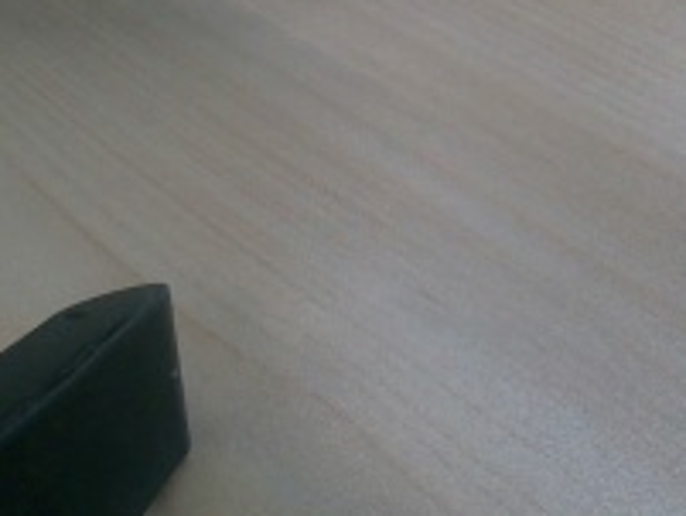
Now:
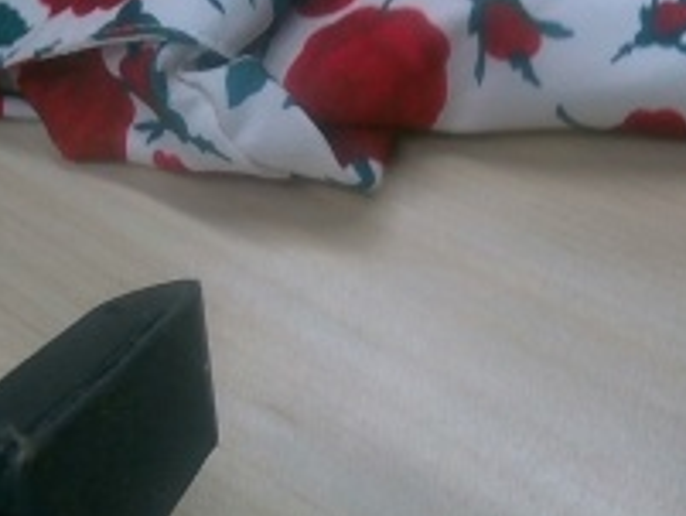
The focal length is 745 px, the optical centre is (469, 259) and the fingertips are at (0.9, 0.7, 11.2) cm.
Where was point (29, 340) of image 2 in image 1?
[147, 195]
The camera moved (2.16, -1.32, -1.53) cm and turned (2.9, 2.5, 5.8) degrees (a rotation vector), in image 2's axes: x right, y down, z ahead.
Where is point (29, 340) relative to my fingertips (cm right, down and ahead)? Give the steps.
Match in image 1: (147, 195)
Lens distortion: small
Without the rotation = (147, 195) rotated by (-2.9, -2.5, -5.8) degrees = (105, 267)
Parallax in x = 105 - 29 = 76 px
Pixels from centre = 105 - 469 = -364 px
Depth = (focal length * move right - pixels from centre * move ahead) / parallax = (745 * 2.16 - (-364) * (-1.53)) / 76 = (1609.2 - 556.92) / 76 = 1052.28 / 76 = 13.8 cm
Right of the camera = (x - centre x) * depth / focal length = (29 - 469) * 13.8 / 745 = -8.2 cm
Down from the camera = (y - centre y) * depth / focal length = (340 - 259) * 13.8 / 745 = 1.5 cm
From the fingertips = (right, down, depth) - fingertips = (-8.2, 1.5, 13.8) - (0.9, 0.7, 11.2) = (-9.1, 0.8, 2.6) cm
Between the fingers? no
